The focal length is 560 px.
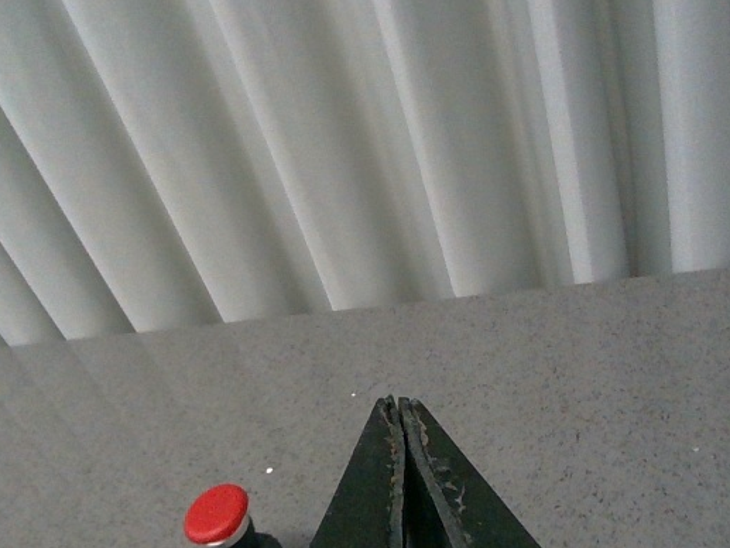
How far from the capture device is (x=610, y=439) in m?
0.36

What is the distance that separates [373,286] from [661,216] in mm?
284

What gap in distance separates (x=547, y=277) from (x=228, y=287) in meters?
0.36

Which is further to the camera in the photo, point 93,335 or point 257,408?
point 93,335

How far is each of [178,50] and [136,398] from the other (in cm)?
36.7

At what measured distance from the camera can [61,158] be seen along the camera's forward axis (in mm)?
614

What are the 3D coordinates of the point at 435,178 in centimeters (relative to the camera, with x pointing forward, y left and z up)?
(52.7, -6.5, 8.8)

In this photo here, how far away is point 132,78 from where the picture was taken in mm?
546

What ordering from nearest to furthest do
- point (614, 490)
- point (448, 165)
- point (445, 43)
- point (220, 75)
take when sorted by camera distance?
1. point (614, 490)
2. point (445, 43)
3. point (448, 165)
4. point (220, 75)

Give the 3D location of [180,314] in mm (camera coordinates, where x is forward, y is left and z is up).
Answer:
(726, 243, -53)

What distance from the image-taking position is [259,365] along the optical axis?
22.79 inches

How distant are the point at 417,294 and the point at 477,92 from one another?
23.2cm

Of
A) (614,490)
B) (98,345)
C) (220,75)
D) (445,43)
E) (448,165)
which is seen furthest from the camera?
(98,345)

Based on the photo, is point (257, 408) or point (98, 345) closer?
point (257, 408)

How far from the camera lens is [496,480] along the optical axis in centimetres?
36.3

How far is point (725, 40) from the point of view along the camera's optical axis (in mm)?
423

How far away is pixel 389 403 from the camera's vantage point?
0.307 ft

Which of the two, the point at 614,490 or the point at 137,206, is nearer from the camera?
the point at 614,490

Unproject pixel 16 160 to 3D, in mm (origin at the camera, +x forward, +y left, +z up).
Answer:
(652, 420, 137)

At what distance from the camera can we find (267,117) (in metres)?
0.53

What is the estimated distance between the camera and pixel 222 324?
2.257 ft

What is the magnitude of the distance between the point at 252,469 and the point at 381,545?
1.343ft

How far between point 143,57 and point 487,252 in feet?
1.27
